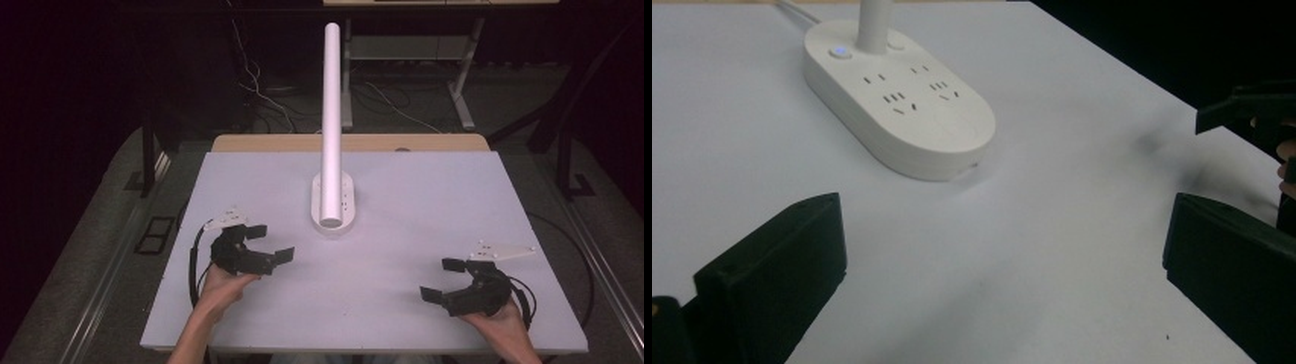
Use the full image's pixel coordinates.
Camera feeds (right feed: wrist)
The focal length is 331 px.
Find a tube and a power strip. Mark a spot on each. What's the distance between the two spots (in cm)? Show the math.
Tube: pixel (873, 26), depth ≈ 24.6 cm
Power strip: pixel (900, 97), depth ≈ 23.9 cm
Gap across the image ≈ 6.0 cm
Depth gap = 24.6 - 23.9 = 0.7 cm
Distance = √(gap across the image² + depth gap²) = √(6.0² + 0.7²) = 6.0 cm
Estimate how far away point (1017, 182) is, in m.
0.270
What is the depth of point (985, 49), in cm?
41.2
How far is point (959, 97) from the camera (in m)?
0.264
